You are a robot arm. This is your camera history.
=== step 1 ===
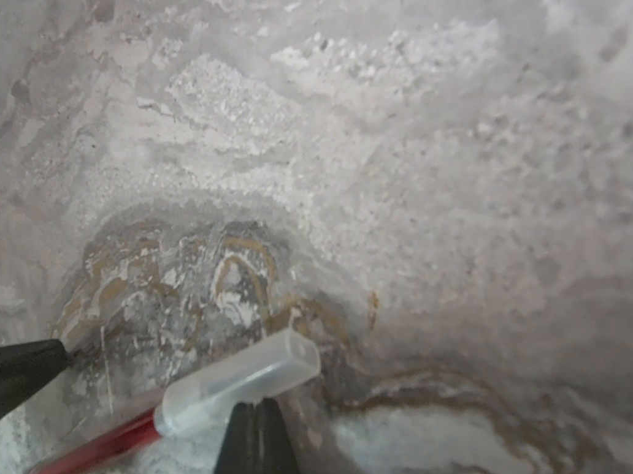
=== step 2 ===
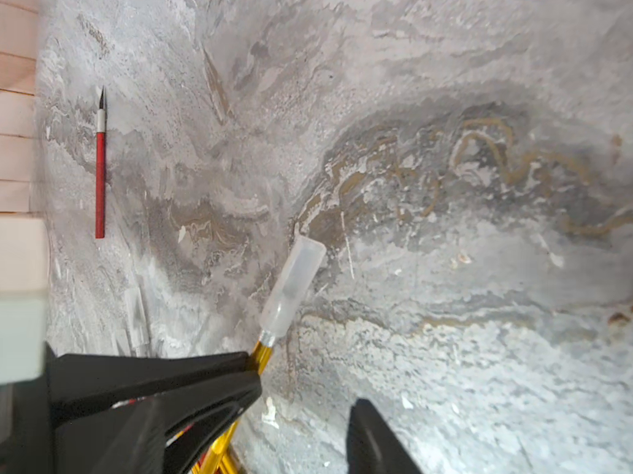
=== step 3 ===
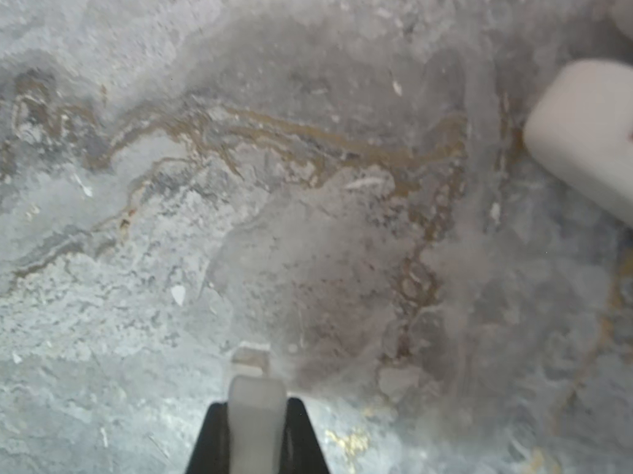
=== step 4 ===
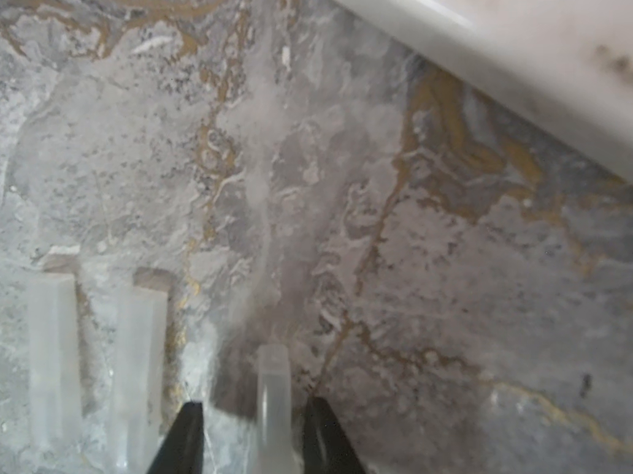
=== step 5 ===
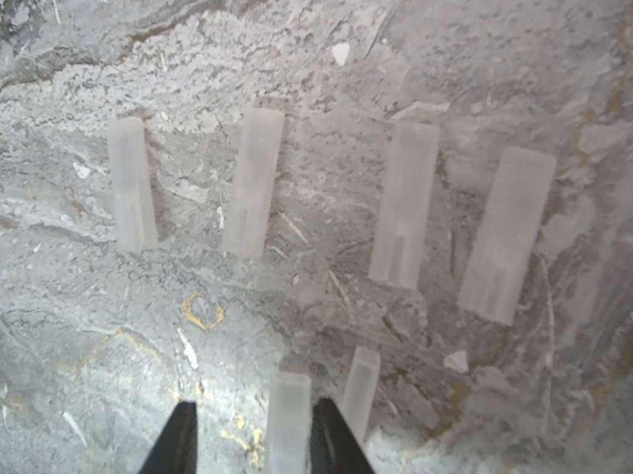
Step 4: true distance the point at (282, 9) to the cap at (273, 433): 96 millimetres
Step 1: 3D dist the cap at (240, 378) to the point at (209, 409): 13 millimetres
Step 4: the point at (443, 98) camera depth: 87 millimetres
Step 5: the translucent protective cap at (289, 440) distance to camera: 136 millimetres
